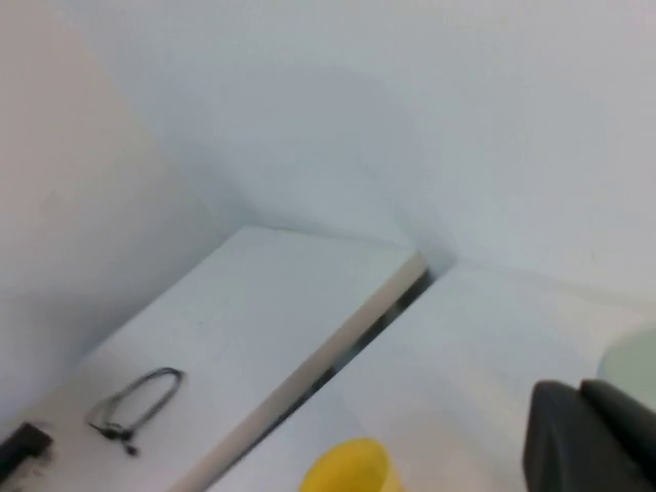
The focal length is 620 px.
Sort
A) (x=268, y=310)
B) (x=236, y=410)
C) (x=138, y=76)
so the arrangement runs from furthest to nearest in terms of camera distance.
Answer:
(x=138, y=76), (x=268, y=310), (x=236, y=410)

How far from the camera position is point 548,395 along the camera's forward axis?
0.108m

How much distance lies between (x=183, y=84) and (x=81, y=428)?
59.5 centimetres

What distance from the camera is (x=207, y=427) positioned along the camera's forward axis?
810 millimetres

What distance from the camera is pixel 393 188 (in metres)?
0.802

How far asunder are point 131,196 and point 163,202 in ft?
0.233

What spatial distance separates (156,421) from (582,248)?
2.041 feet

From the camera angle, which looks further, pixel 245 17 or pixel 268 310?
pixel 268 310

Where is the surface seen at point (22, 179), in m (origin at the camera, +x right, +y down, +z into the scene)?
(-0.601, -0.157, 1.241)

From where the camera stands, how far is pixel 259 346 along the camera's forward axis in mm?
916

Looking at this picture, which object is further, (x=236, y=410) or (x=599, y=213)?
(x=236, y=410)

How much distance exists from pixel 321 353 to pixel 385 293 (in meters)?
0.128

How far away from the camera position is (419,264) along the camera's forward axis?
0.902 metres

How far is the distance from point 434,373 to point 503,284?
0.140 meters

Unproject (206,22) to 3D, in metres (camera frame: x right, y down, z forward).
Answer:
(-0.165, -0.327, 0.863)

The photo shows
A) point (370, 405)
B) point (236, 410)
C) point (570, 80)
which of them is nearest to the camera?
point (570, 80)

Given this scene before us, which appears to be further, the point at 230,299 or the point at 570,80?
the point at 230,299

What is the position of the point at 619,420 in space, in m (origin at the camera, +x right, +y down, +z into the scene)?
(0.046, 0.025, 0.099)

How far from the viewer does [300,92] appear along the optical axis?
2.647 ft

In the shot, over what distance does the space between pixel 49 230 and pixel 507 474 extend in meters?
1.080

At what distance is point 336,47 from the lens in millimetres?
676

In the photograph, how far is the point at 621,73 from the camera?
433 millimetres

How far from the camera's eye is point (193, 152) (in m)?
1.300
